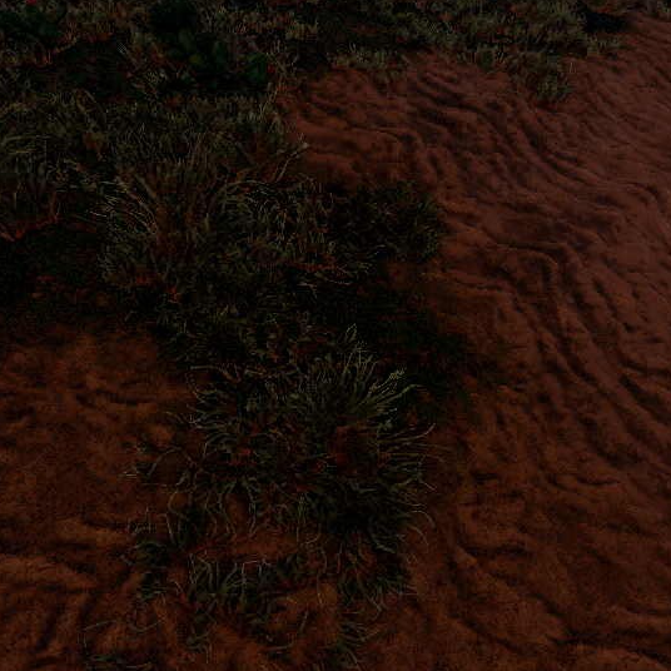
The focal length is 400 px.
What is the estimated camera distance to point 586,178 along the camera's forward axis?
317 centimetres

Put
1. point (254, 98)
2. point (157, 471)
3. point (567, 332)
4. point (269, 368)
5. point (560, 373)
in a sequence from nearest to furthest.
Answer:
point (157, 471), point (269, 368), point (560, 373), point (567, 332), point (254, 98)

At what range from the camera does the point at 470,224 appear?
2.64 meters

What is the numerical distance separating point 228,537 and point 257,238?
4.71 feet

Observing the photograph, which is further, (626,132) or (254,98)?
(626,132)

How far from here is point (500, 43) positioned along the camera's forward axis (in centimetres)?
451

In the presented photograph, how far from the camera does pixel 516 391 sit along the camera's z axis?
197cm

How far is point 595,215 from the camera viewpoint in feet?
9.58

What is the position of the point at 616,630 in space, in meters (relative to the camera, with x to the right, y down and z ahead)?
(1.00, 1.06, 1.49)

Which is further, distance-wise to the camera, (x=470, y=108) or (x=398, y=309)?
(x=470, y=108)

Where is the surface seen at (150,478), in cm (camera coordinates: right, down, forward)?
(-68, 52, 144)

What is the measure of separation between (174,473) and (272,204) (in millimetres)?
1597

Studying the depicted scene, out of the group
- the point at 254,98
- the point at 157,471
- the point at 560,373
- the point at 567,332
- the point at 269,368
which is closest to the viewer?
the point at 157,471

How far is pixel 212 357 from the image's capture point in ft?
5.79

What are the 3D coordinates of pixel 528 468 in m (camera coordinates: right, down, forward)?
(0.82, 0.57, 1.76)

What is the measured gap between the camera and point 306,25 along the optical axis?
3.90 meters

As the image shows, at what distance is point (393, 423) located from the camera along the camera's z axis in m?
1.74

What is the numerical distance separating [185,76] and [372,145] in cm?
143

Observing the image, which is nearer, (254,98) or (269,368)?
(269,368)

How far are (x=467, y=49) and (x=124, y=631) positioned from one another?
5188 mm

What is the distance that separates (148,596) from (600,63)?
6.31 meters

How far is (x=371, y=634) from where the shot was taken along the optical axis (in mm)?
1336

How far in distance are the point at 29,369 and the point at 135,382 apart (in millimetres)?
424
